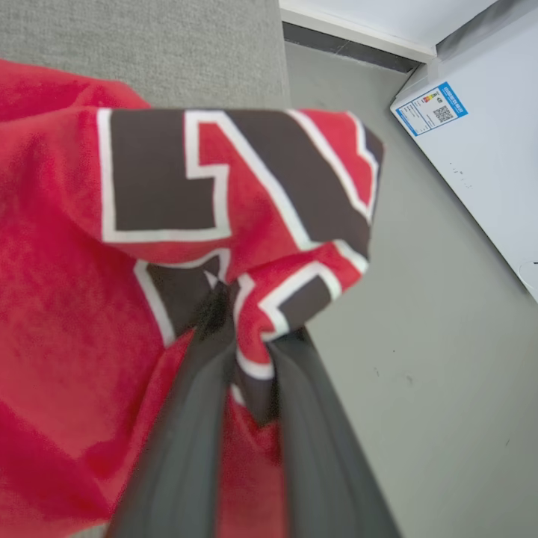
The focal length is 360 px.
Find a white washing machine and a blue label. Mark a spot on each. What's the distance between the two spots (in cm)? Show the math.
White washing machine: pixel (508, 187), depth ≈ 71.9 cm
Blue label: pixel (431, 107), depth ≈ 67.8 cm
Difference in the image plane ≈ 22.8 cm
Depth difference = 71.9 − 67.8 = 4.1 cm
Straight-line distance = √(difference in the image plane² + depth difference²) = √(22.8² + 4.1²) = 23.2 cm
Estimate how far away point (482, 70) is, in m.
0.59
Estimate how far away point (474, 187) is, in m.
0.76
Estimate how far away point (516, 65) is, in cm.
56.5
